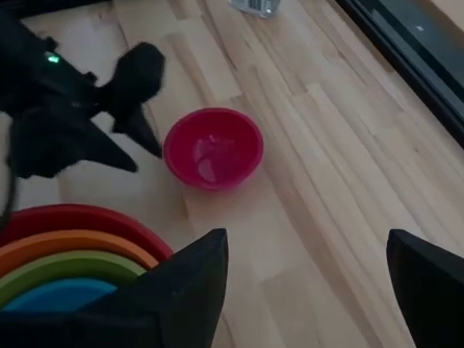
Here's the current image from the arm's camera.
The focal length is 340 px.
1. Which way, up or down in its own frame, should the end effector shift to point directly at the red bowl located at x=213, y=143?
In the gripper's own frame, pointing straight at the red bowl located at x=213, y=143 requires the gripper to move down.
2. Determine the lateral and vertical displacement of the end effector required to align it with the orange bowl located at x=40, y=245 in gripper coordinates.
The gripper should go 212 mm to the left and 97 mm down.
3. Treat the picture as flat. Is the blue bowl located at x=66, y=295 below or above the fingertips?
The blue bowl located at x=66, y=295 appears below the fingertips in the picture.
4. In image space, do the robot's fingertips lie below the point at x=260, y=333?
No.
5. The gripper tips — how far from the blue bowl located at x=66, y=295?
Something like 274 mm.
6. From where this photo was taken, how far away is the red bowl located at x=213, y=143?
It's roughly 443 mm from the lens.
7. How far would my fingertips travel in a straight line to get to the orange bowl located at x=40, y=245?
I'd put it at 281 mm.
